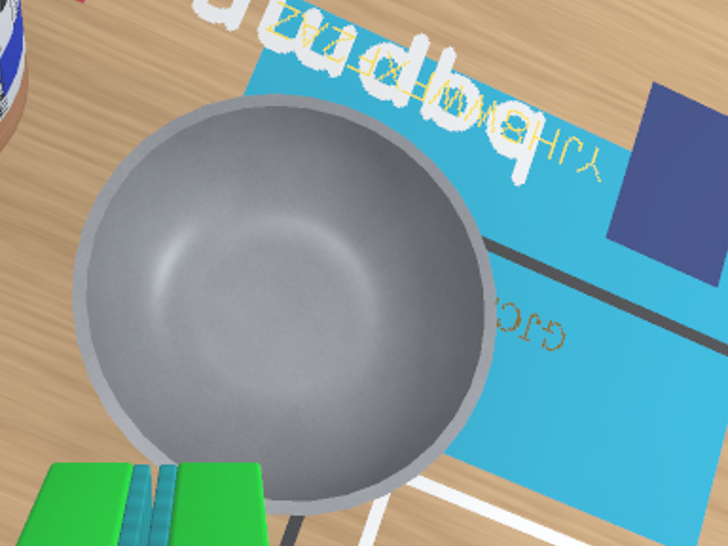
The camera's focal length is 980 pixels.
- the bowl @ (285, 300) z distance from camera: 24.0 cm
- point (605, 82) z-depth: 28.7 cm
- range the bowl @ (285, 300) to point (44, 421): 6.5 cm
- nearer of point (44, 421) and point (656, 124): point (44, 421)
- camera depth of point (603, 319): 26.7 cm
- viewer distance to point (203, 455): 21.4 cm
